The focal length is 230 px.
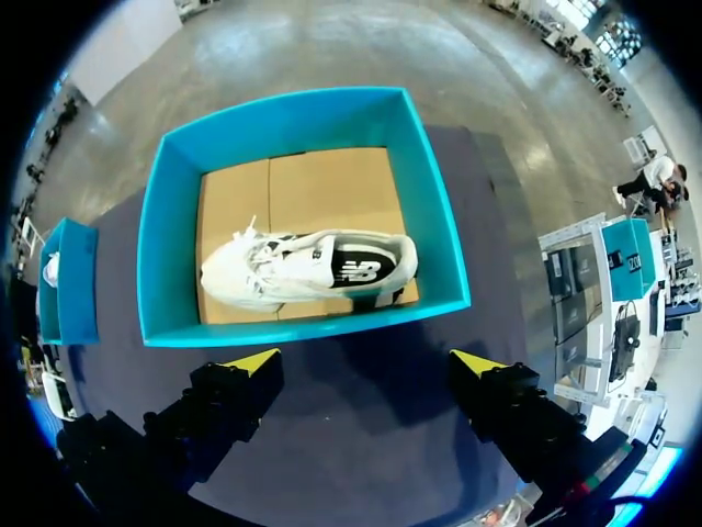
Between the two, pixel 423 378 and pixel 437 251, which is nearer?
pixel 437 251

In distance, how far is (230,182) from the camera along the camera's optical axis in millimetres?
334

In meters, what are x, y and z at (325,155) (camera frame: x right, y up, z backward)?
(-0.071, 0.198, -0.360)

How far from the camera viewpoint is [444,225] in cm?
23.0

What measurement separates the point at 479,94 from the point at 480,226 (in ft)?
6.918

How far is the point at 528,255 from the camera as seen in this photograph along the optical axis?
391mm

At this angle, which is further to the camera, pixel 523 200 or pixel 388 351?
pixel 523 200

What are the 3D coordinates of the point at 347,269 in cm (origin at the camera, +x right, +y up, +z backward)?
(-2.3, 0.0, -26.9)

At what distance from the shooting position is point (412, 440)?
1.022 feet

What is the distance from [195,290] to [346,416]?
31.7cm

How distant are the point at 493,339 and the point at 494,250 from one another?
161mm

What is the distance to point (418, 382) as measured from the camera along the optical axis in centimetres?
32.9

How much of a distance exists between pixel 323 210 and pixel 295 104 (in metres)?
0.169

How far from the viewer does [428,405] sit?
324mm

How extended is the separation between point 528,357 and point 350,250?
1.339ft

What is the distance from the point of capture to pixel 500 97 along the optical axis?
5.108 feet

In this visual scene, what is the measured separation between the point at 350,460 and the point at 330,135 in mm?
544

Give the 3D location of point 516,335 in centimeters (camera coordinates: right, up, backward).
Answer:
(28.4, -12.4, -36.0)

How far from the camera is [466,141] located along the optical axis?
0.409 metres

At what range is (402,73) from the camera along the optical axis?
1434 millimetres

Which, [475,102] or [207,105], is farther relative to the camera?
[475,102]

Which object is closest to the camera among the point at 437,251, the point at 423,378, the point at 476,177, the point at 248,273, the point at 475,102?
the point at 248,273

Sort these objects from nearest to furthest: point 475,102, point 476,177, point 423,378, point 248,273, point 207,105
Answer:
1. point 248,273
2. point 423,378
3. point 476,177
4. point 207,105
5. point 475,102
